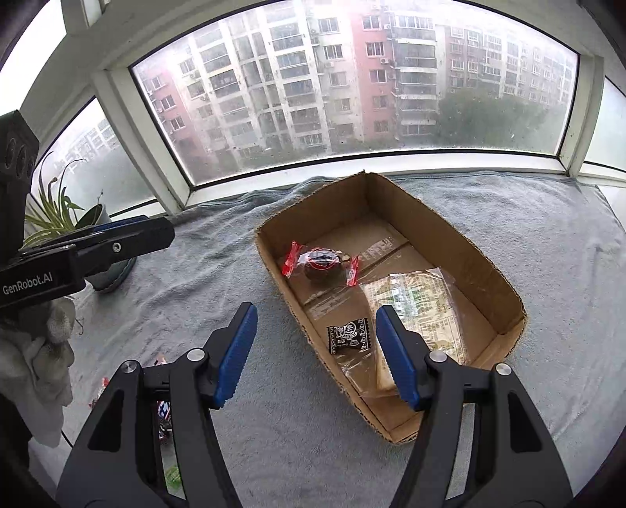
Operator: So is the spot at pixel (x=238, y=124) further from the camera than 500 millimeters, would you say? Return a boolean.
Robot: false
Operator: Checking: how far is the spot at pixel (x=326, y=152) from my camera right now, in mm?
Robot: The camera is 379 millimeters from the spot at pixel (x=326, y=152).
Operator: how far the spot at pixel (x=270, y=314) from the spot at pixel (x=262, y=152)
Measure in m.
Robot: The distance is about 0.265 meters.
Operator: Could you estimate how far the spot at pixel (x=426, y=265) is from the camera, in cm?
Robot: Somewhere near 25.8 centimeters.
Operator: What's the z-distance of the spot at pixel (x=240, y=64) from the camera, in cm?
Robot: Roughly 25.6 centimeters from the viewpoint.
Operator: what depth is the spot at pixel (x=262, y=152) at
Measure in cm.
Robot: Its depth is about 37.6 centimeters.
